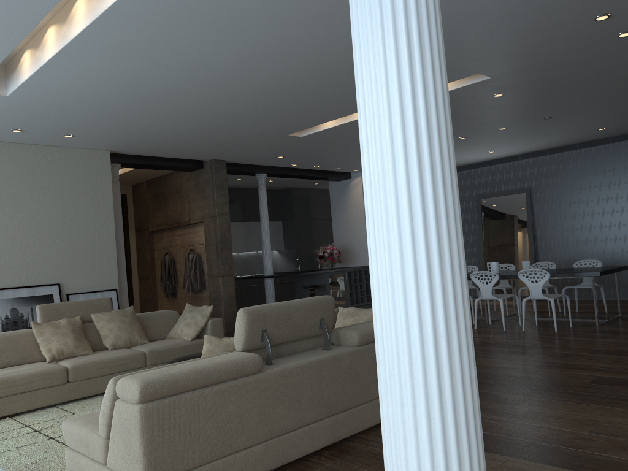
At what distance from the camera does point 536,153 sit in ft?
36.5

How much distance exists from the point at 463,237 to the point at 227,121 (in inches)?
281

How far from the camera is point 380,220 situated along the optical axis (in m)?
0.95

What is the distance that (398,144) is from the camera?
925mm

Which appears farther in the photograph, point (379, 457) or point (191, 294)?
point (191, 294)

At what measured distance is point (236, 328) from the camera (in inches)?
128

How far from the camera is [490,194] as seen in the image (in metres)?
11.7

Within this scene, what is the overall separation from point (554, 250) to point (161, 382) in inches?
389

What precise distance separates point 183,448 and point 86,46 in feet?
10.5

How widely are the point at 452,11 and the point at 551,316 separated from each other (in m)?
5.86

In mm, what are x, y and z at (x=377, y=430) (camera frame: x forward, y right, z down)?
(3704, 432, 1330)

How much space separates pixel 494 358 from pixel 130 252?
25.7ft

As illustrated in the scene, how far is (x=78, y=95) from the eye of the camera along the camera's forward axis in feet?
17.7

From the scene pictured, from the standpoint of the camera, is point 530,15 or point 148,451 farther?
point 530,15

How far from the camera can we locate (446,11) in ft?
13.6

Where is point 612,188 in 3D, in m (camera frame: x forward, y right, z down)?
(10.01, 5.51, -0.86)

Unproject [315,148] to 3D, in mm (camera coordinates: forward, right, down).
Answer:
(8917, 25, -1433)

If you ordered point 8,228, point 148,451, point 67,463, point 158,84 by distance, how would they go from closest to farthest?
point 148,451
point 67,463
point 158,84
point 8,228

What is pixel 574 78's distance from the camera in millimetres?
6172

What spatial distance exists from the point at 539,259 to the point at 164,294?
7.51m

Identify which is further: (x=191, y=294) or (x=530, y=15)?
(x=191, y=294)

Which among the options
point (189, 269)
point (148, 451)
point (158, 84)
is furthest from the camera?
point (189, 269)

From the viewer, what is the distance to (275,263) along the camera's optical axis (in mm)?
13963
